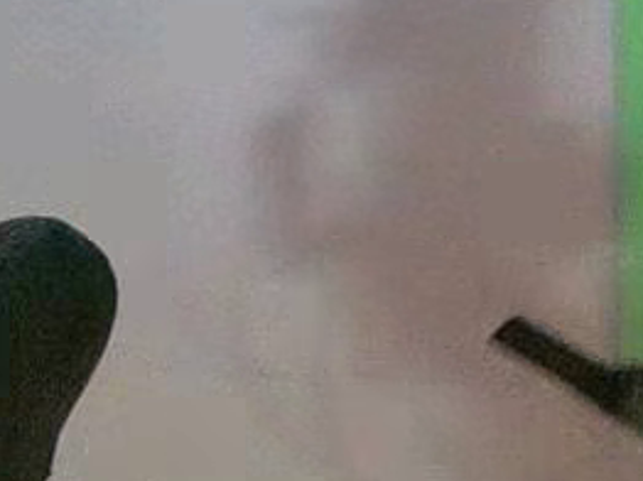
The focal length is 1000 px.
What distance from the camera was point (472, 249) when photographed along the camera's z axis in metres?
0.300

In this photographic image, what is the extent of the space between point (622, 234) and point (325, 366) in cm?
11.2

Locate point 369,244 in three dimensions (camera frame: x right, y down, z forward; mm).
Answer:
(15, 1, 307)

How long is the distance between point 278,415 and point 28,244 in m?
0.279

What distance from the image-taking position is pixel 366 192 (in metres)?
0.295

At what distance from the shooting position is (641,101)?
258 mm

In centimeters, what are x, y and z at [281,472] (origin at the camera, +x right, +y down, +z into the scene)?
(-1.5, 8.8, 38.5)

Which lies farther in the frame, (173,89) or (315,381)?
(315,381)

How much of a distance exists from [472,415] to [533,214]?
8.9 cm

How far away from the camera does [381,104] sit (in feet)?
0.900

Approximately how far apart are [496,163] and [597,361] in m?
0.081

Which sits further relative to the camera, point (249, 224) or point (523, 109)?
point (249, 224)

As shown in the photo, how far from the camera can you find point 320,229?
1.008 feet

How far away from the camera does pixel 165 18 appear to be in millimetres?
270

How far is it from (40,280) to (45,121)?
22.0cm

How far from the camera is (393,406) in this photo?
13.75 inches

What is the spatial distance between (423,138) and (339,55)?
3.4 centimetres

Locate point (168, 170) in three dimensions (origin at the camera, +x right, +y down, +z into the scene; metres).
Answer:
(-0.046, -0.021, 0.304)

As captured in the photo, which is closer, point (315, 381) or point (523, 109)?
point (523, 109)

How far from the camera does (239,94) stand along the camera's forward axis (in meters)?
0.281

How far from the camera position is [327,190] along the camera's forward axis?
0.297 m
